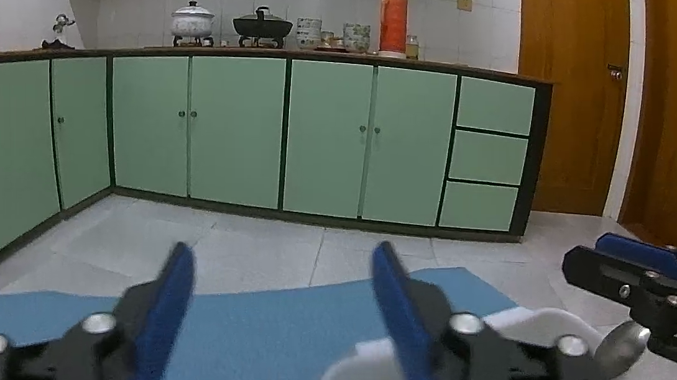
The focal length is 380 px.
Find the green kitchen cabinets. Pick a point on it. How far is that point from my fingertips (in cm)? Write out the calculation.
Where the fingertips would meet: pixel (283, 258), depth ≈ 13.1 cm
Green kitchen cabinets: pixel (232, 129), depth ≈ 175.3 cm
Ahead = object depth − fingertip depth = 175.3 − 13.1 = 162.2 cm
Right of the fingertips ≈ -24.0 cm
Down from the fingertips ≈ -16.9 cm
Total distance = √(ahead² + right² + down²) = √(162.2² + (-24.0)² + (-16.9)²) = 164.8 cm
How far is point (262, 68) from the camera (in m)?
1.65
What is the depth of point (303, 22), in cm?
168.3
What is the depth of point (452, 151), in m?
1.56
